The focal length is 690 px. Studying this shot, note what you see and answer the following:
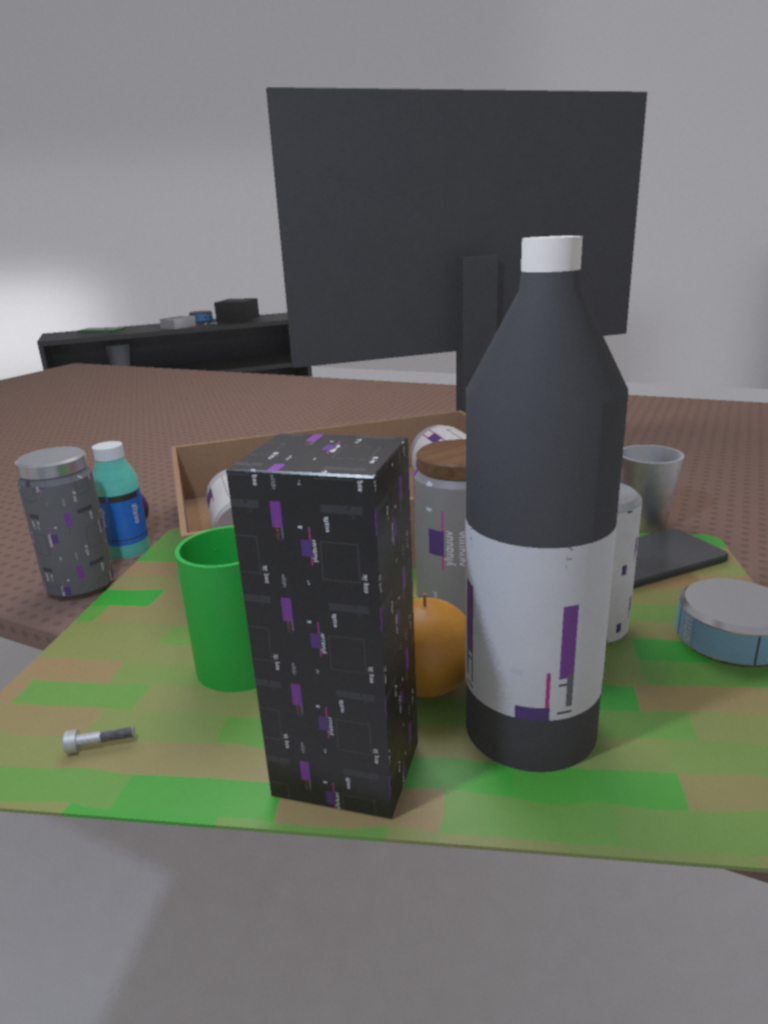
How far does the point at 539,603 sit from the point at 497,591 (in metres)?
0.03

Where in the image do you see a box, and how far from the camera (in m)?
(330,614), 0.357 m

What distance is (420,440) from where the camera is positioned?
868 mm

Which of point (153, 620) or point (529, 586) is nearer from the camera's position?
point (529, 586)

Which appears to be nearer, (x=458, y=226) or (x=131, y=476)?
(x=131, y=476)

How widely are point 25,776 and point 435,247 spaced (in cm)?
81.8

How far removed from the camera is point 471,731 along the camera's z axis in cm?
45.6

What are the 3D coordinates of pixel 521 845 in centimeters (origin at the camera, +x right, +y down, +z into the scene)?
(7.6, 18.5, 38.1)

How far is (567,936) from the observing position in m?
1.11

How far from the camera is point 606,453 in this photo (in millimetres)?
360

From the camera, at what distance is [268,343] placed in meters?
2.72

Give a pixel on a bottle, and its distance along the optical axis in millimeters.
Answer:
(541, 518), 366 millimeters

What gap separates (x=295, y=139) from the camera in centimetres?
86.9

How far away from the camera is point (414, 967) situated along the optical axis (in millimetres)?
1073

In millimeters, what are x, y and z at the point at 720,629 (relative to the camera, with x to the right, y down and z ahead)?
(252, 88, 515)

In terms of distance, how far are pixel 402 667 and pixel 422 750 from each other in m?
0.09

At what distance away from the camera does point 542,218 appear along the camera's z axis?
1.01 m

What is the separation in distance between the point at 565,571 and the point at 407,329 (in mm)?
696

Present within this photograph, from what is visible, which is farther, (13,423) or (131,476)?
(13,423)
